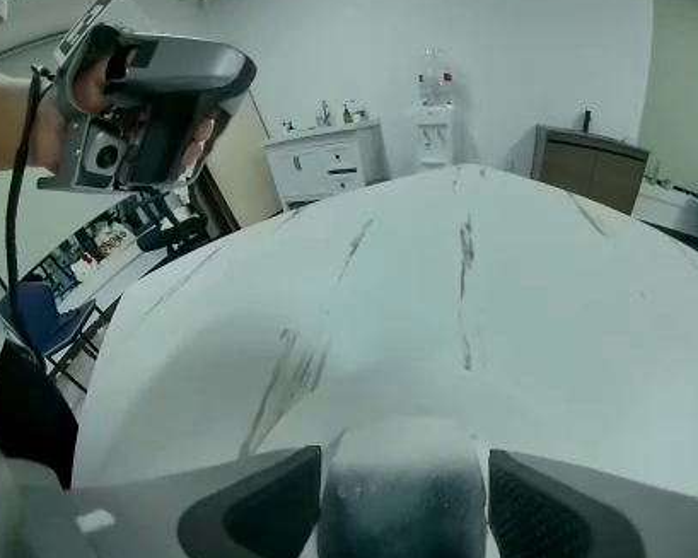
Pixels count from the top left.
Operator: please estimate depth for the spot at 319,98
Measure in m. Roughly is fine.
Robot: ~2.52 m
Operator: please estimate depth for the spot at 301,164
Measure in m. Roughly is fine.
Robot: ~2.64 m
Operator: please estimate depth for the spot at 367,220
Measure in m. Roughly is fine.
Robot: ~0.37 m
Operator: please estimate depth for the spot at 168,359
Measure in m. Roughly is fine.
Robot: ~0.22 m
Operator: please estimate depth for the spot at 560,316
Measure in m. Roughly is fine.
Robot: ~0.16 m
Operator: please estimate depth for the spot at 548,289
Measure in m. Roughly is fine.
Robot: ~0.19 m
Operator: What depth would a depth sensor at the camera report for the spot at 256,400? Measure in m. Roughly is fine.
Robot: ~0.17 m
